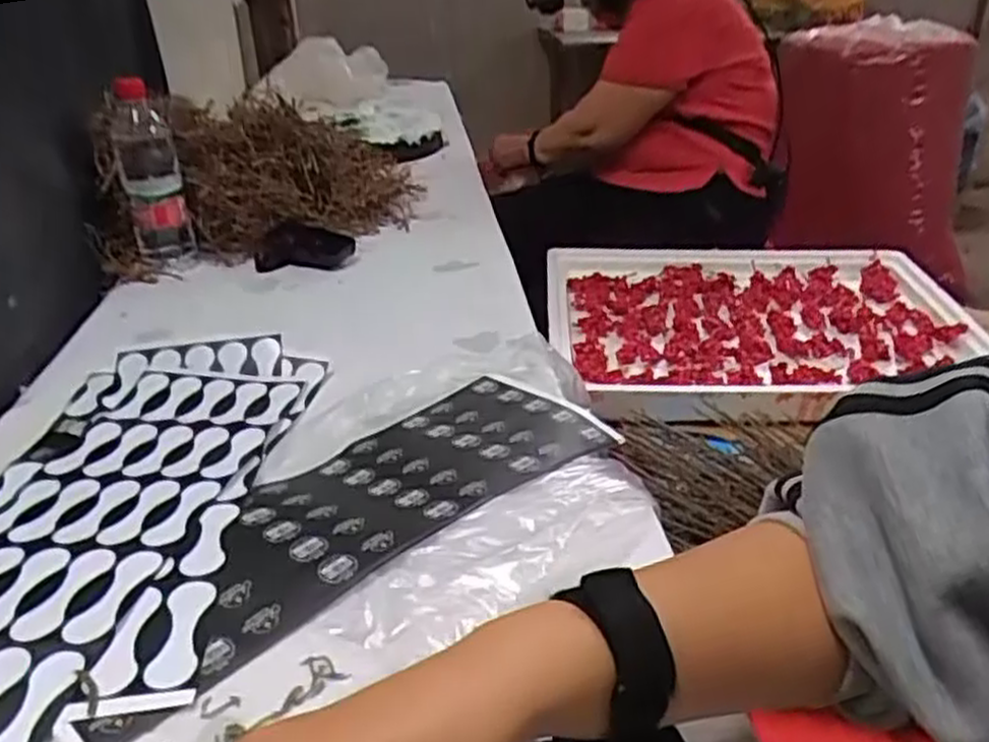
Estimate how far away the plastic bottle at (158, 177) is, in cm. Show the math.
Endpoints: (125, 76), (171, 257)
Actual span ~ 22.1 cm
Span in the image = sqrt((171 - 125)**2 + (257 - 76)**2) = 187 px
Focal length ~ 810 px
Depth = focal length * actual span / span in the image = 810 * 22.1 / 187 = 95.7 cm
